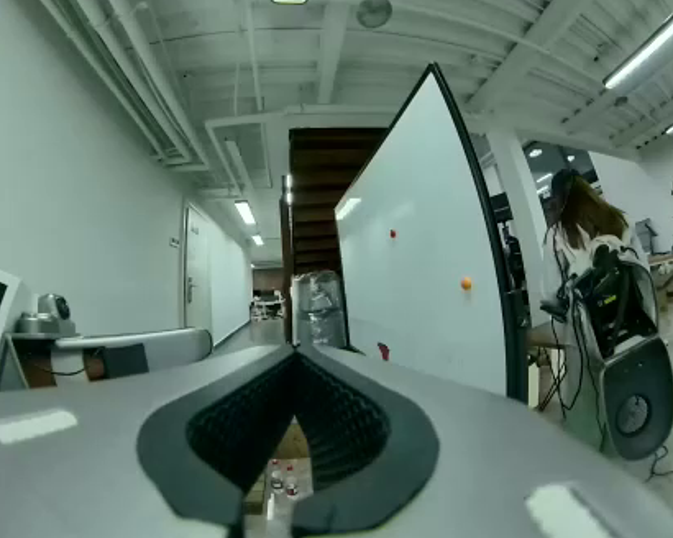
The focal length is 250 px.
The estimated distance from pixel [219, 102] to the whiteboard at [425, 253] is 2.12 meters.
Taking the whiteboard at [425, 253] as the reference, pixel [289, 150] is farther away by 1.59 meters.
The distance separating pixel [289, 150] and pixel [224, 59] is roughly 1.12 meters.
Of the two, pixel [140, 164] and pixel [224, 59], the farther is pixel [140, 164].
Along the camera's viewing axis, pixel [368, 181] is 1.03 meters out.
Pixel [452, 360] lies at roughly 0.63 meters from the camera.
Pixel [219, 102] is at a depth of 1.69 meters.
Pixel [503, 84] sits 1.69 meters from the camera.
